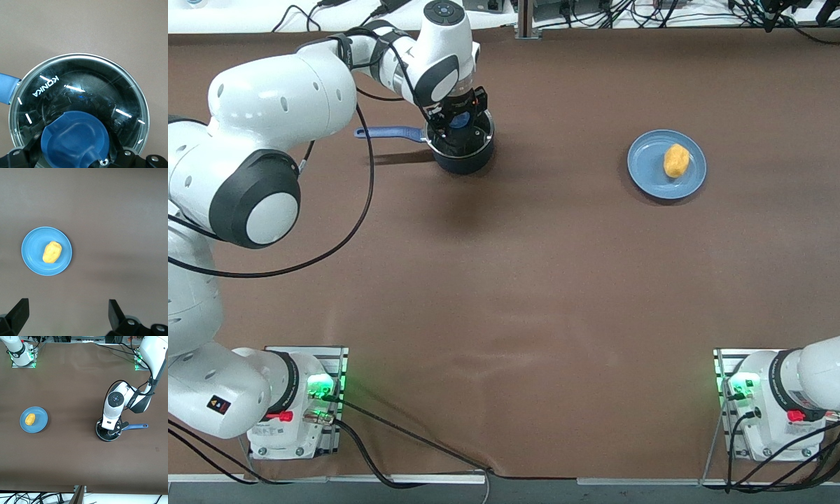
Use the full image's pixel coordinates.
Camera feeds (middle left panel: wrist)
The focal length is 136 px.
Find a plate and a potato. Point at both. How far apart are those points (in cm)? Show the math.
Plate: at (31, 253), depth ≈ 55.1 cm
Potato: at (52, 252), depth ≈ 50.2 cm
Gap across the image ≈ 9.3 cm
Depth gap = 55.1 - 50.2 = 4.9 cm
Distance = √(gap across the image² + depth gap²) = √(9.3² + 4.9²) = 10.5 cm
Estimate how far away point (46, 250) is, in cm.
50.4
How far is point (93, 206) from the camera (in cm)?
52.0
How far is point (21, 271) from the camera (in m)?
0.574
